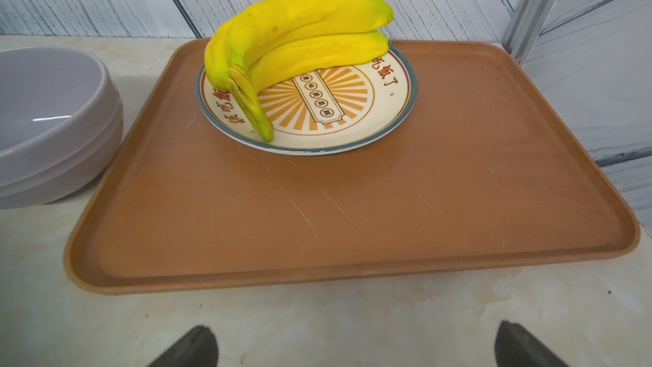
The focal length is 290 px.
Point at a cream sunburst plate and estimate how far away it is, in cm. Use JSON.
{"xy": [335, 108], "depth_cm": 27.0}
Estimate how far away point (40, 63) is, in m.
0.206
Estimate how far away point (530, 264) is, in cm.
19.4
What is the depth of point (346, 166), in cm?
23.8
